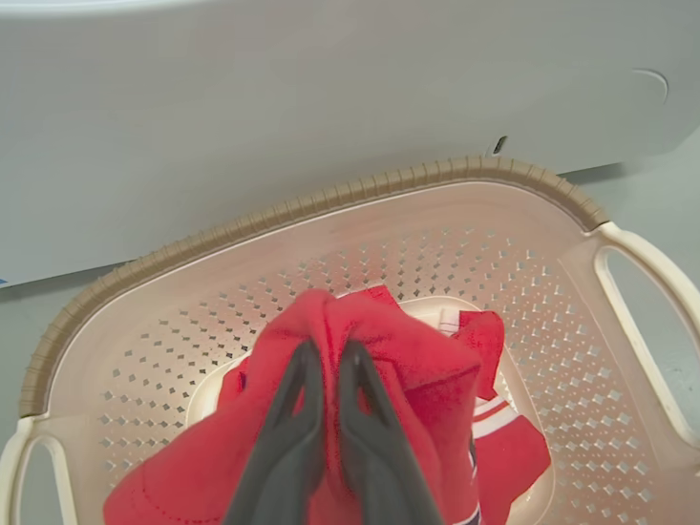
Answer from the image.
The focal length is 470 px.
Ranking the spot at pixel (696, 171) and the spot at pixel (690, 367) by depth, the farther comes out as the spot at pixel (696, 171).
distance from the spot at pixel (669, 201) to the spot at pixel (696, 171) is roughly forty-nine millimetres
Along the camera's viewing axis, the spot at pixel (619, 210) is four hundred twenty millimetres out.
In this image, the depth of the spot at pixel (669, 201) is roughly four hundred thirty-seven millimetres.
